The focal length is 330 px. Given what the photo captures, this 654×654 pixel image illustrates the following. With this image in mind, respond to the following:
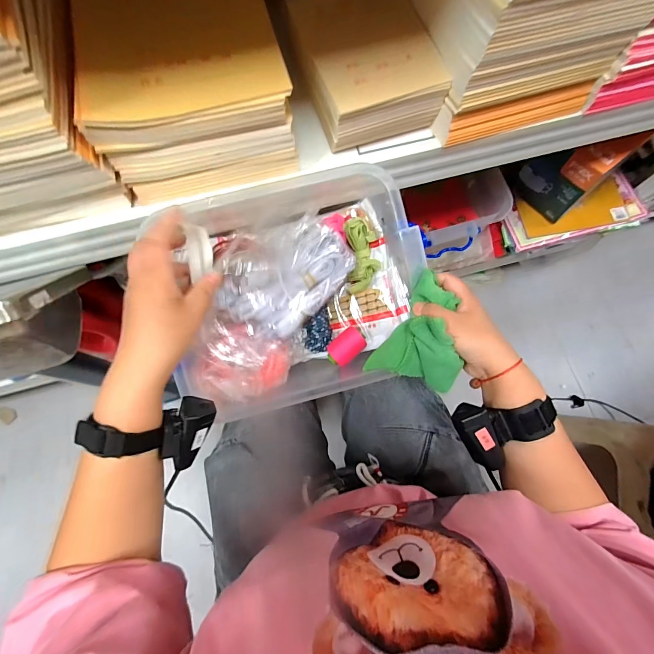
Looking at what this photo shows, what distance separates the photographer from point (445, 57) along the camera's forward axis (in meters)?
0.35

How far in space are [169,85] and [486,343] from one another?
1.328 ft

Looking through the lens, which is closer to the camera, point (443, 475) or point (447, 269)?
point (443, 475)

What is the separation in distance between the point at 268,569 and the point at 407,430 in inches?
11.39

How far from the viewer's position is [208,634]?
198 mm

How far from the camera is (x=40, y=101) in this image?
0.880 feet

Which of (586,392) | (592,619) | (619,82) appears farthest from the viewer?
(586,392)

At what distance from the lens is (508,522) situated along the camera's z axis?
9.91 inches

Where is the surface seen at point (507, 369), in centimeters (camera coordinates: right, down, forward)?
(18.9, 4.4, 34.9)

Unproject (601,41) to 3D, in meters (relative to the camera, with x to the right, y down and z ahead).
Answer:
(0.283, -0.293, 0.344)

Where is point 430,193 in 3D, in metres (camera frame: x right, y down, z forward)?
(0.210, -0.270, 0.676)

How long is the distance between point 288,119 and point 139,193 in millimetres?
185

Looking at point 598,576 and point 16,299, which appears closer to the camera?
point 598,576

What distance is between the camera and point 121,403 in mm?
283

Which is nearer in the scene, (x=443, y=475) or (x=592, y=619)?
(x=592, y=619)

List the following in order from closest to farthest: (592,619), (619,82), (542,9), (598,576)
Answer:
(592,619) < (598,576) < (542,9) < (619,82)

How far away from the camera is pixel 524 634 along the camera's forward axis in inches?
7.09

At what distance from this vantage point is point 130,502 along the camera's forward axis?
0.32 metres

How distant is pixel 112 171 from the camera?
0.34m

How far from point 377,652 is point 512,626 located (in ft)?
0.25

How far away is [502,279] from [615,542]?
81.5 centimetres

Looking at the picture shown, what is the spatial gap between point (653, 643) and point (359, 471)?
0.30m

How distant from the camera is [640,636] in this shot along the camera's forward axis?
0.17 metres
